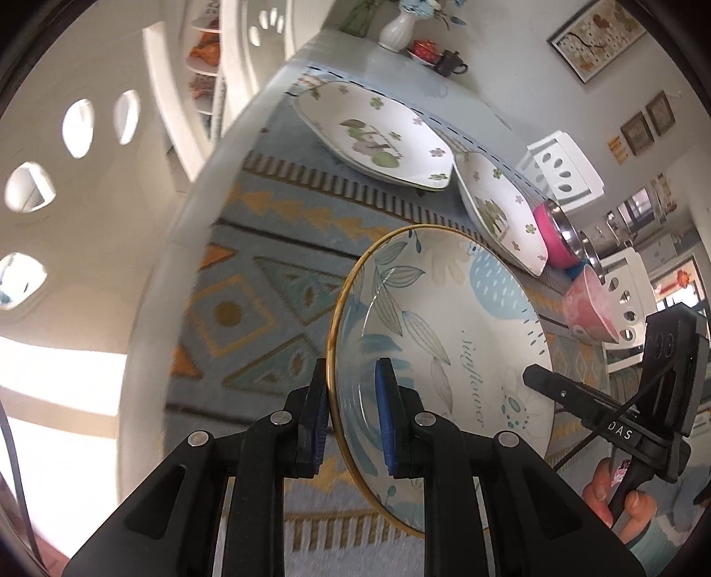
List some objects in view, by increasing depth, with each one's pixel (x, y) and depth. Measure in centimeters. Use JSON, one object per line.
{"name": "white floral plate", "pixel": [455, 326], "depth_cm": 18.4}
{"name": "white floral plate", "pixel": [378, 135], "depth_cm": 29.2}
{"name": "pink metal bowl", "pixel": [557, 232], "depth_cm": 31.1}
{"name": "pink bowl", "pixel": [560, 256], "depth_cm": 32.6}
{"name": "white floral plate", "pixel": [501, 211], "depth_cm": 34.7}
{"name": "white chair", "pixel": [555, 163], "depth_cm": 71.0}

